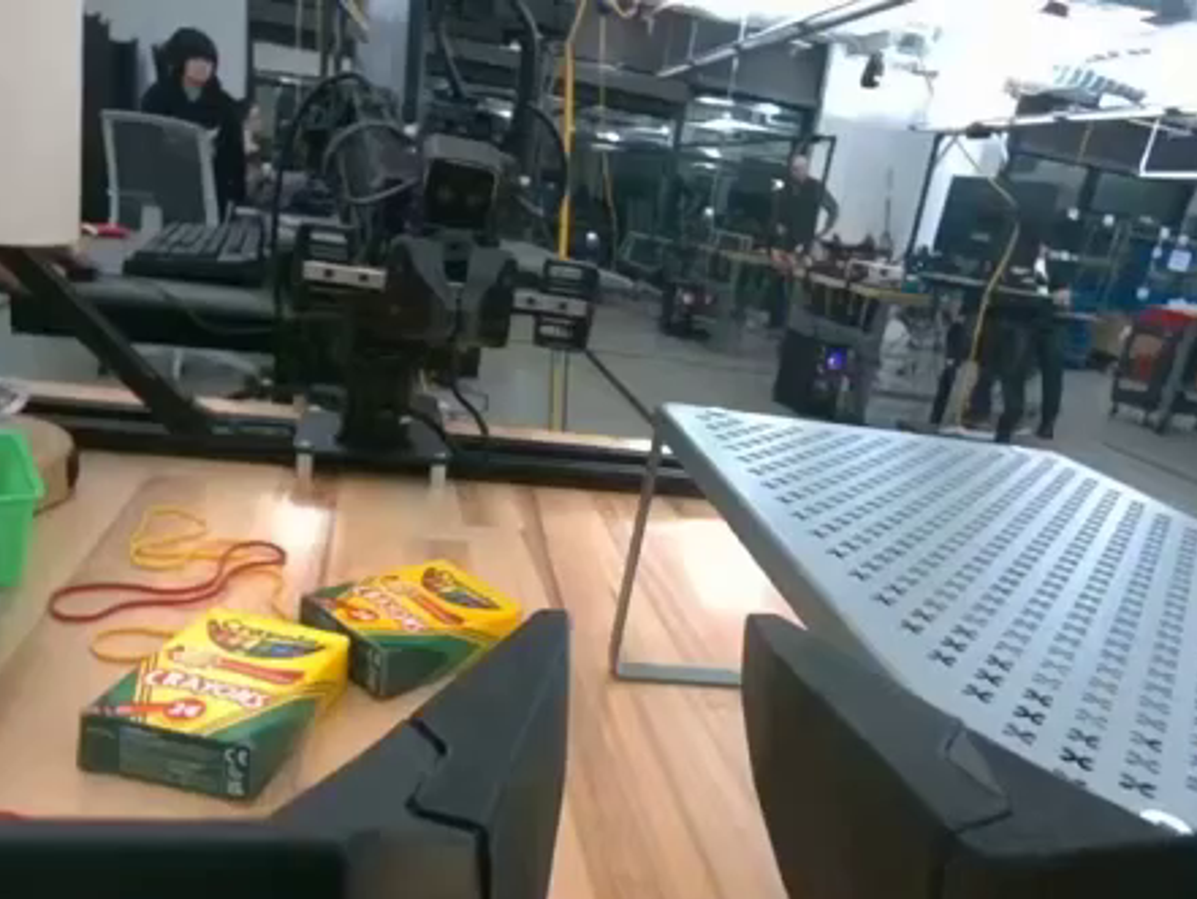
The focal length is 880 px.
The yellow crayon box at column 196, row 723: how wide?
0.081 m
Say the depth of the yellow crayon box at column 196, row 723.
0.343 m
